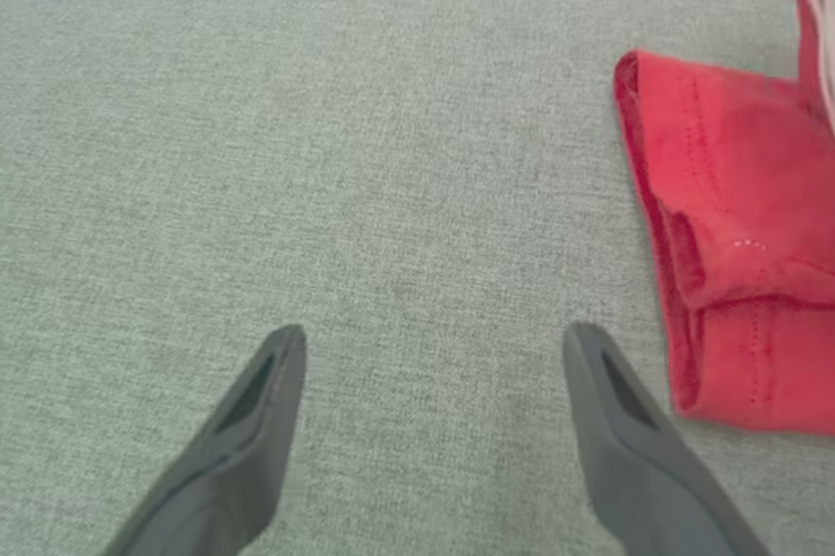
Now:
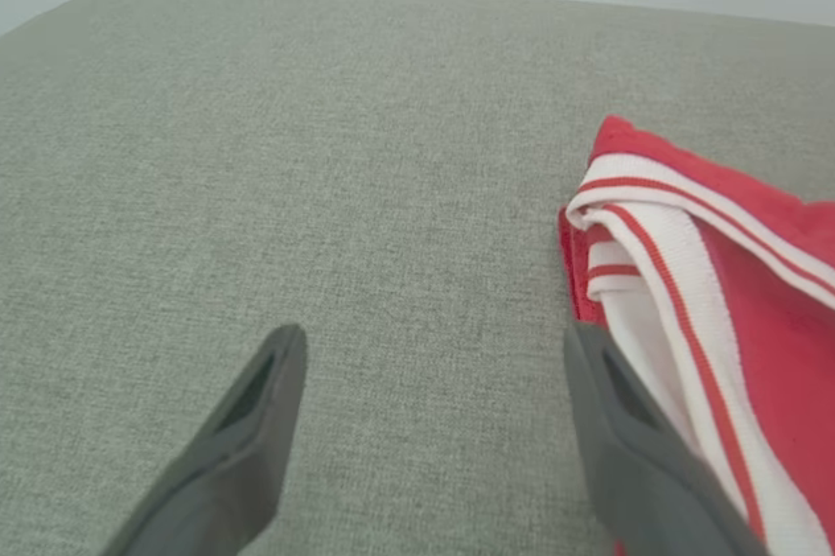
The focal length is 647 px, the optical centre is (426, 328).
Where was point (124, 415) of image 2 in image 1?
[187, 261]
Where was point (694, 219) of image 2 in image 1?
moved
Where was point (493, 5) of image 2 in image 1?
out of view
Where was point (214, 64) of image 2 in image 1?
out of view
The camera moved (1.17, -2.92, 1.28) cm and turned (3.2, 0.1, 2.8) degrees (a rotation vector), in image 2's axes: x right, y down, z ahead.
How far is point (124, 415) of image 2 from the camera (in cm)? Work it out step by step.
Same point in image 1: (187, 261)
Lens distortion: small
With the camera's turn undone = (187, 261) rotated by (-3.2, -0.1, -2.8) degrees = (185, 309)
Parallax in y = 309 − 415 = -106 px
Pixels from centre = 309 − 328 = -19 px
Depth = (focal length × move down − pixels from centre × move ahead) ÷ parallax = (647 × (-2.92) − (-19) × 1.28) ÷ (-106) = (-1889.24 − (-24.32)) ÷ (-106) = -1864.92 ÷ (-106) = 17.6 cm
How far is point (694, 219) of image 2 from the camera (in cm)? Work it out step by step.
Same point in image 1: it moved, so can't triangulate
Depth by eye ≈ 17.6 cm
